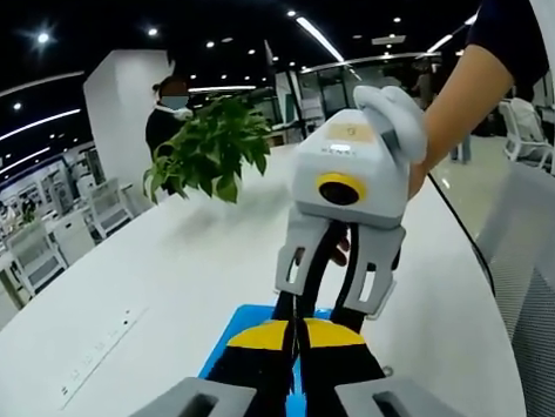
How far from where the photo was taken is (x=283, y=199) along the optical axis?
76.4 cm

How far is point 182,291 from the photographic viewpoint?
430 millimetres

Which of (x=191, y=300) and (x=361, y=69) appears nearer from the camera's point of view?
(x=191, y=300)

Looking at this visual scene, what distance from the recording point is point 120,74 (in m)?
2.426

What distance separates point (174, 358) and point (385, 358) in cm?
27.4

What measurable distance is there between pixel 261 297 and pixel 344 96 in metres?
5.616

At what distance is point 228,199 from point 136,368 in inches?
18.16

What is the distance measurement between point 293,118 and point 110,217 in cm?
218.9

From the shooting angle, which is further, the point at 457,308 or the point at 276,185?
the point at 276,185

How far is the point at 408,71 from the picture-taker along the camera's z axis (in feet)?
14.510

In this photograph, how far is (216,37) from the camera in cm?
340.2

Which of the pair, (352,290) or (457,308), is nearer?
(352,290)

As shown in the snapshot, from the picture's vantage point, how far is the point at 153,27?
246.7 cm

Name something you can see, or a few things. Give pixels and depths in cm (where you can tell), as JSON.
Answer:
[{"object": "container", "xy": [222, 338]}, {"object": "potted plant", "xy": [208, 148], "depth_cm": 57.2}]

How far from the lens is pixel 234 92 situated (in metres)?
5.095

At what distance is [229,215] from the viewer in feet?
2.440

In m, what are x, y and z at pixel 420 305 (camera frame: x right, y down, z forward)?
(0.183, 0.127, 0.264)

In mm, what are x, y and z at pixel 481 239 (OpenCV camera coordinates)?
(339, 52, 308)
